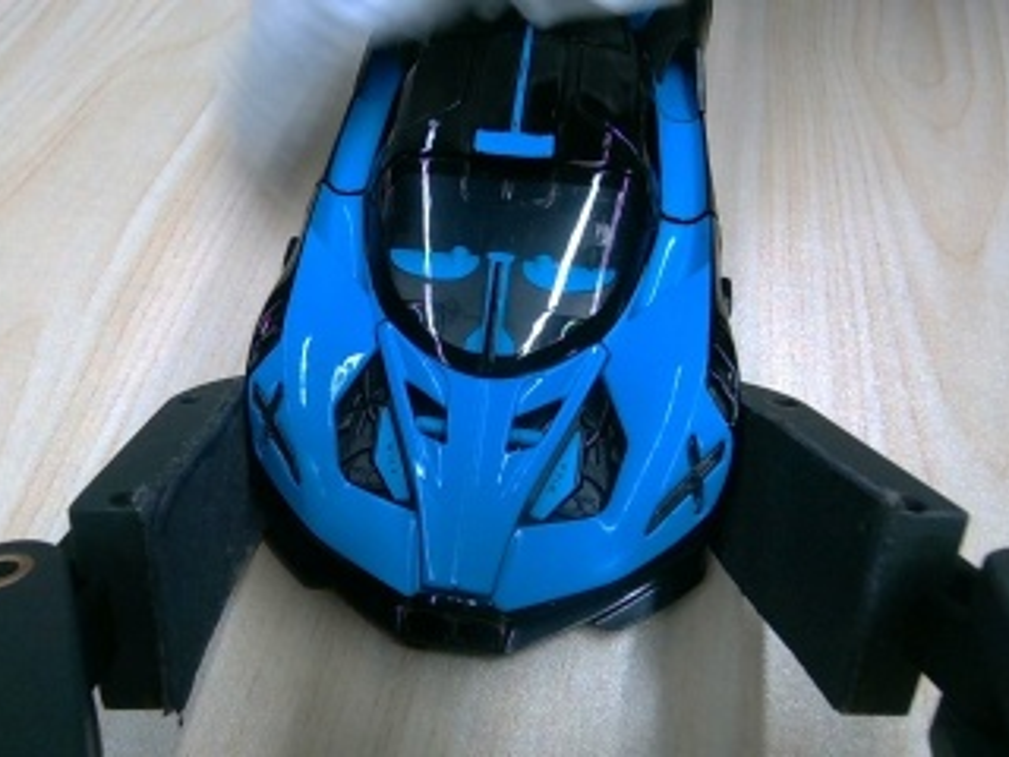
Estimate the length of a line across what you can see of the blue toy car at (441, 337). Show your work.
Real size ≈ 6.1 cm
Opposite edges: (249, 352), (727, 315)
Size in the image = sqrt((727 - 249)^2 + (352 - 315)^2) = 479 px
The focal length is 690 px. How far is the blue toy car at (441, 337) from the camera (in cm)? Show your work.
Distance = focal length * real size / size in the image = 690 * 6.1 / 479 = 8.8 cm
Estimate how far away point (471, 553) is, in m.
0.079
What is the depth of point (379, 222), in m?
0.093
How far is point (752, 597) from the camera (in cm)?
8.1
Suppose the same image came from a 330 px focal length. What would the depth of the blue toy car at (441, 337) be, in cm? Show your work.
Distance = focal length * real size / size in the image = 330 * 6.1 / 479 = 4.2 cm
